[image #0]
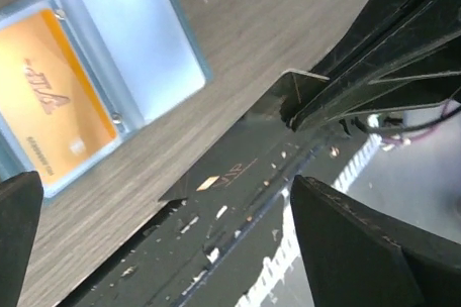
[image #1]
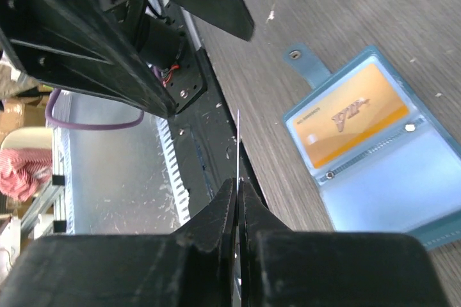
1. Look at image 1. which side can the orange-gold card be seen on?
Right.
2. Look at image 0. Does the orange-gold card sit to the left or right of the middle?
Left.
